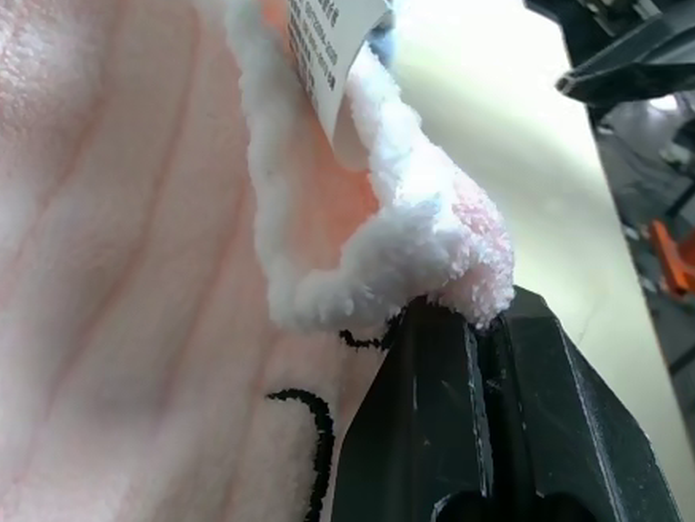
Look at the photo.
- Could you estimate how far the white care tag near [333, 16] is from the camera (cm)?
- 7.9 centimetres
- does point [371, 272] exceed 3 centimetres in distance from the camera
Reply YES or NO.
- YES
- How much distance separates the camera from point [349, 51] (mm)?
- 75 millimetres
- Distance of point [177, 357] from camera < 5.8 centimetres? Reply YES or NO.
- NO
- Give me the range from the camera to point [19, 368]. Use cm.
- 9.8 centimetres
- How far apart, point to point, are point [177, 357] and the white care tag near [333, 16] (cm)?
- 5.7 centimetres
